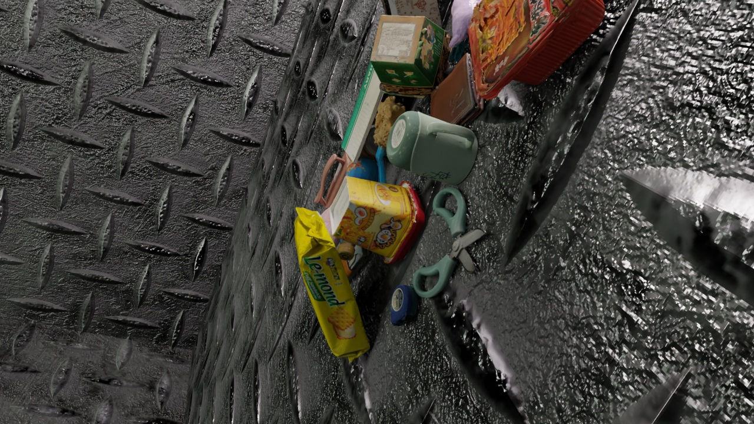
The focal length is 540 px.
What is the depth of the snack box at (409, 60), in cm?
88.5
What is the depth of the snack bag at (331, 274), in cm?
91.6
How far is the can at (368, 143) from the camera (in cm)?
109.3
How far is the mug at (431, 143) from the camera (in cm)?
74.8
